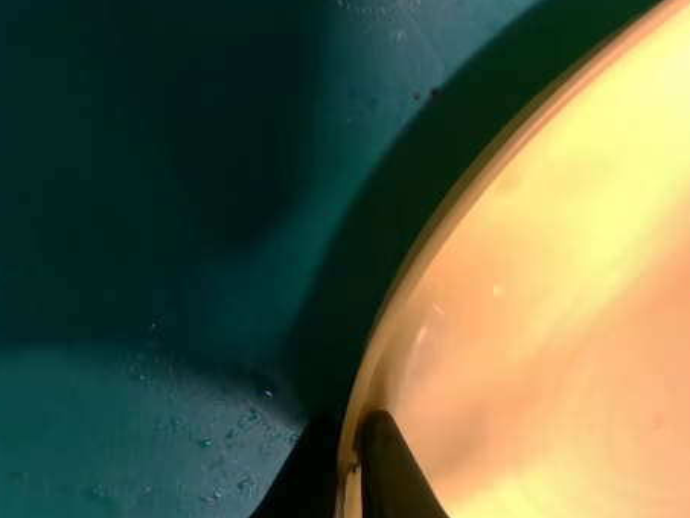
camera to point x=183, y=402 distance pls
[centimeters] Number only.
9.1
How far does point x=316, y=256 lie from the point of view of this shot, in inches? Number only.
3.2
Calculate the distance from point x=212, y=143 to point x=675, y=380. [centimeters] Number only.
10.5
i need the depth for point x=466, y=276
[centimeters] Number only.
8.6
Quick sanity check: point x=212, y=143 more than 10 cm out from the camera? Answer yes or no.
no
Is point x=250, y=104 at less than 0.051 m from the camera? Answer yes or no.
no
